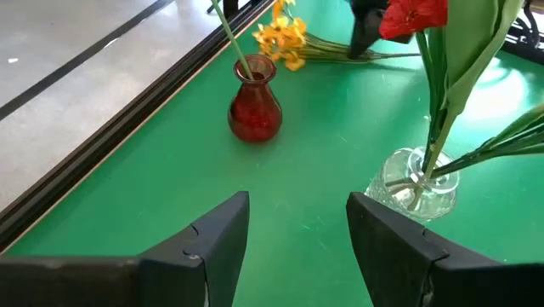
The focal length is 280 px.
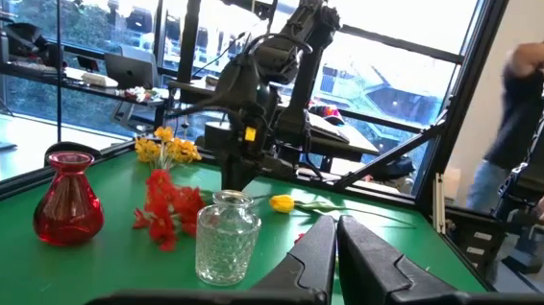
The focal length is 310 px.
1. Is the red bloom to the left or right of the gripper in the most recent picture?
left
